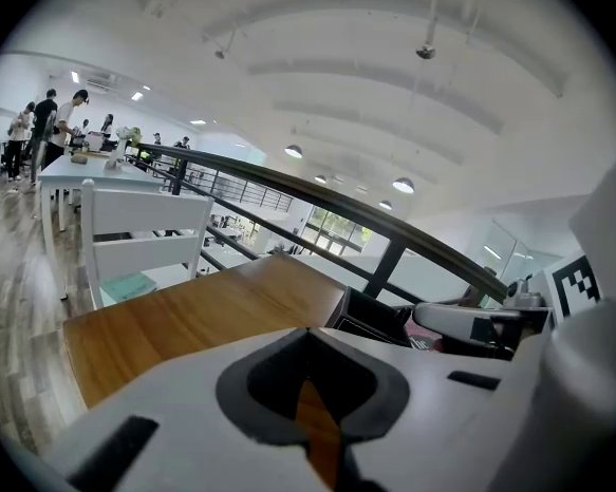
How much further from the camera does the spot at [351, 127] appear to be than the holder at [374, 317] (meters)? Tell me briefly.
=> By about 3.19 metres.
how far away is the spot at [369, 344] from the camera in this shot
Measure in meters. Tell me briefly.
=> Approximately 0.08 metres.
How far does the camera sit from the spot at [378, 287] (meters)? Tell me briefly.
=> 0.56 metres or so.
So how far away from us is the spot at [421, 151] in this picture (meters)? Tell me briefly.
=> I'd estimate 2.98 metres.
